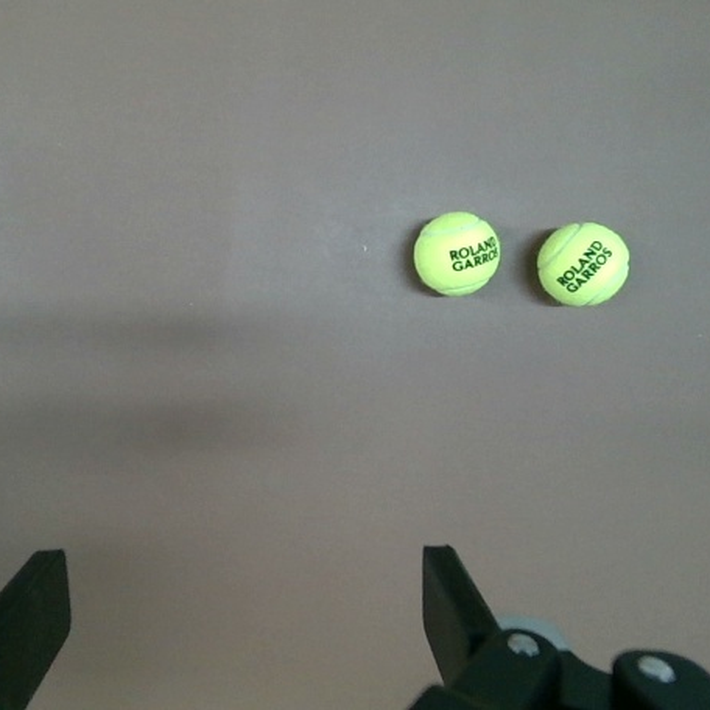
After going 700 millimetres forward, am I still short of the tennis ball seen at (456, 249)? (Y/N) N
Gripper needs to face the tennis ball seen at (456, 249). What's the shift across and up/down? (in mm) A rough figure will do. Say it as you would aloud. right one hundred forty-eight millimetres, up ninety-three millimetres
